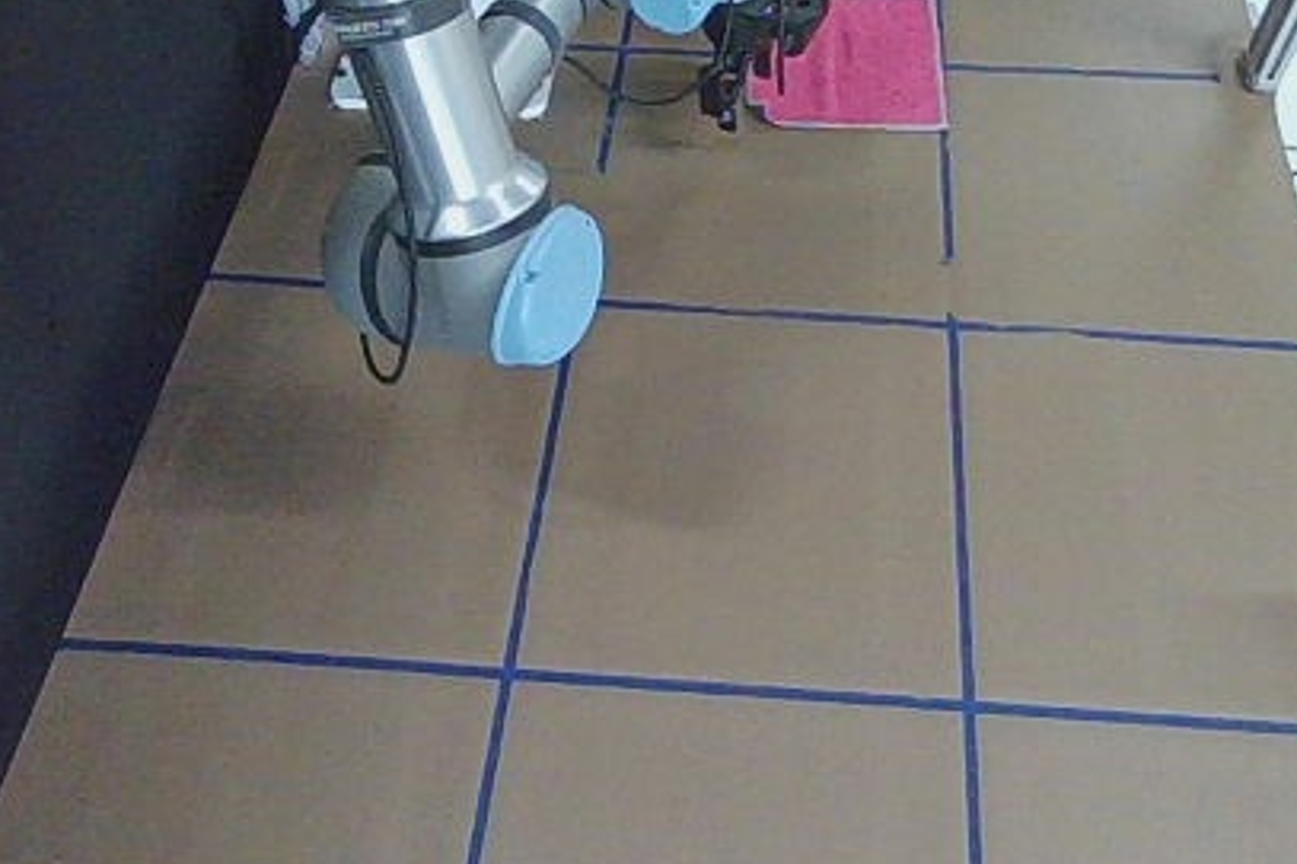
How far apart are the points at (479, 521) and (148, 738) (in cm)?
32.4
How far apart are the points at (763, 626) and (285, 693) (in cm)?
41.5
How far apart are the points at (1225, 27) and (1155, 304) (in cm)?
47.5
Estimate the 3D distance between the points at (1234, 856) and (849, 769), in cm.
31.0
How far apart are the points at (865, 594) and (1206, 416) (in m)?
0.40
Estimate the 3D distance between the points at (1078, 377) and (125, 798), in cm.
94.1
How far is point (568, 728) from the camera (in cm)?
99.3
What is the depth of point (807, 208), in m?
1.32
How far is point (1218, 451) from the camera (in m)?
1.15
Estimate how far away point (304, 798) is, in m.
0.96
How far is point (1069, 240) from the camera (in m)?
1.30
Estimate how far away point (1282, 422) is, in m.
1.17
